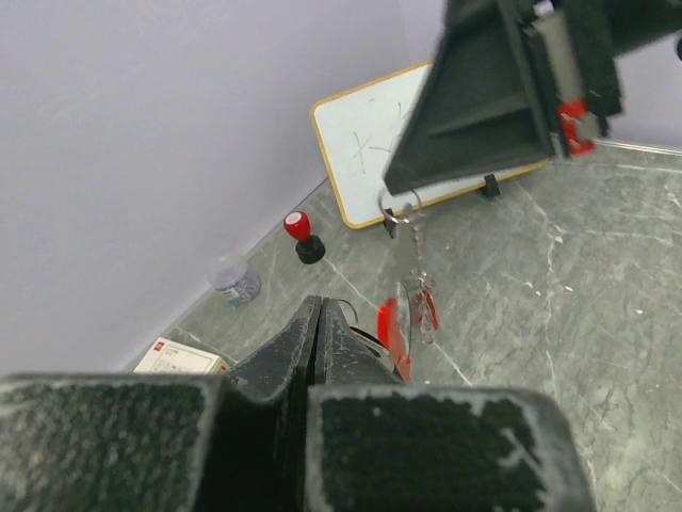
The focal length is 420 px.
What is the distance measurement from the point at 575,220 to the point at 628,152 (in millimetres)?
150

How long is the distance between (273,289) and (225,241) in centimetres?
13.3

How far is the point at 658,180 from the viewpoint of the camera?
20.34 inches

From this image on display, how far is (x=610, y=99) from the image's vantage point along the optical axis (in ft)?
0.453

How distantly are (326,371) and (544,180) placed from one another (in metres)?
0.589

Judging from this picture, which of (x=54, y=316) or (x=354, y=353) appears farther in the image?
(x=54, y=316)

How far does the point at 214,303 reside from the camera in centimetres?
62.3

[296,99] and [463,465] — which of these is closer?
[463,465]

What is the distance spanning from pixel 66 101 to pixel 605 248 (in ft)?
2.066

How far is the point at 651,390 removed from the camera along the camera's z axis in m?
0.364

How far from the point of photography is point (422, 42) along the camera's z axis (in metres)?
0.752

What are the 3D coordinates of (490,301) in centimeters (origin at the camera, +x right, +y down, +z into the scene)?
(17.3, 4.9, 47.8)

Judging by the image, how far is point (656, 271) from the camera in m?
0.437

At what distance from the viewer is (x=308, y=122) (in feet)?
2.317

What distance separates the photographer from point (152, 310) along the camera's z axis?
24.39 inches

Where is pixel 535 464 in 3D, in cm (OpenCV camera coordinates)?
(1.4, 1.5, 3.0)

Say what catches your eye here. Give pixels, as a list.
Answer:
- keyring [396, 325]

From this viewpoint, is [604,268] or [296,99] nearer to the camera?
[604,268]
